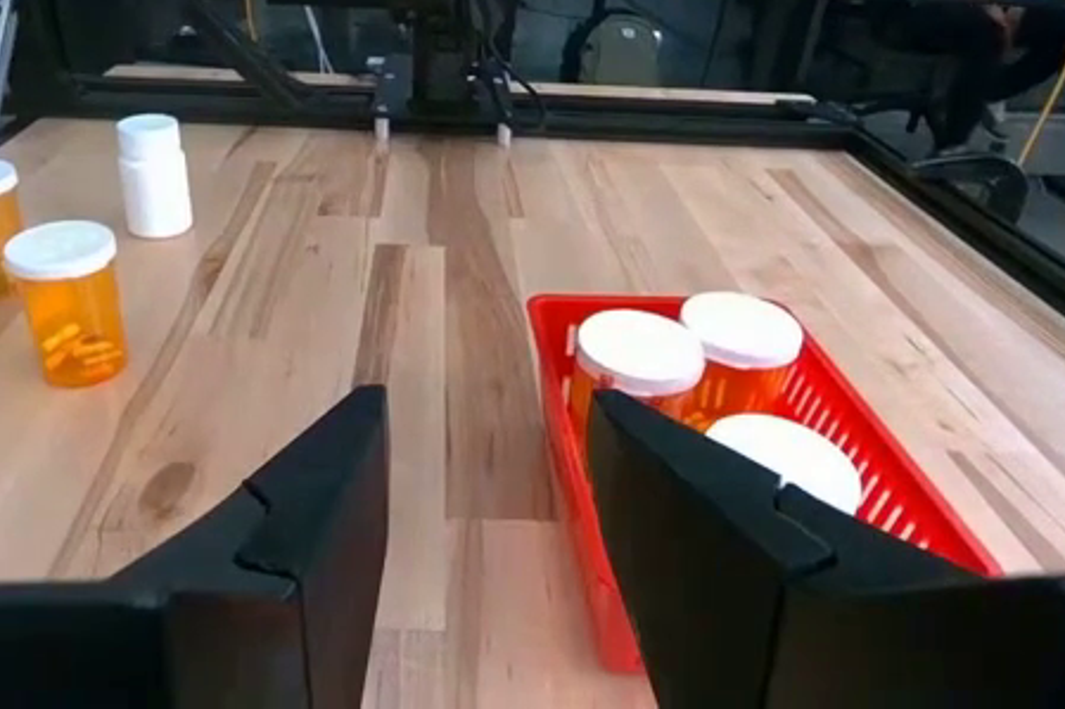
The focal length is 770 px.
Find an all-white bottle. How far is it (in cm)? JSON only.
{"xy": [150, 176], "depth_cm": 46.9}
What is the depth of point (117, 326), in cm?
35.9
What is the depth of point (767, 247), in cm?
51.0
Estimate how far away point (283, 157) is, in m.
0.620
